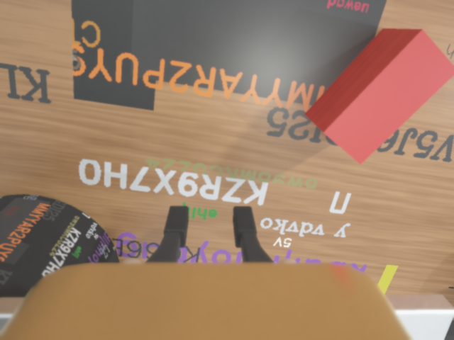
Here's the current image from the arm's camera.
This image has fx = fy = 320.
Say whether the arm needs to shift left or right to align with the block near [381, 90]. Right.
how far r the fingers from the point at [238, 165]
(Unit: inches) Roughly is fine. The fingertips are 1 in from the point at [238, 165].
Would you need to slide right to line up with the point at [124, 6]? nope
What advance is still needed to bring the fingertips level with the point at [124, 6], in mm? Approx. 19 mm.
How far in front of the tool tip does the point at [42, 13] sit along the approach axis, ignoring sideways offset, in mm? Roughly 18 mm ahead of the tips.
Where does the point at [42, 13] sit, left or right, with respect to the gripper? For the point at [42, 13], it's left.
